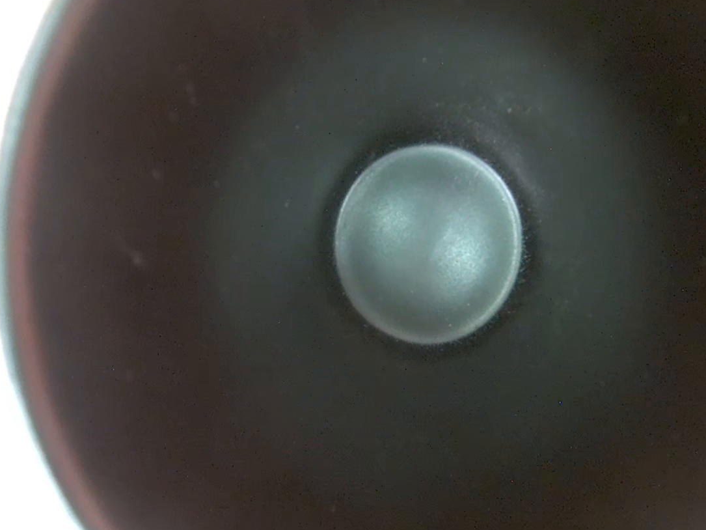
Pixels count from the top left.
Question: Which is nearest the camera out of the surface at 464,305 and the surface at 19,212?
Answer: surface at 19,212

Question: Is it the surface at 513,288 or the surface at 410,521 that's closer to the camera?
Answer: surface at 410,521

Question: Depth estimate for the surface at 118,105, please. Measure in inches. Just the number.
Answer: 2.7

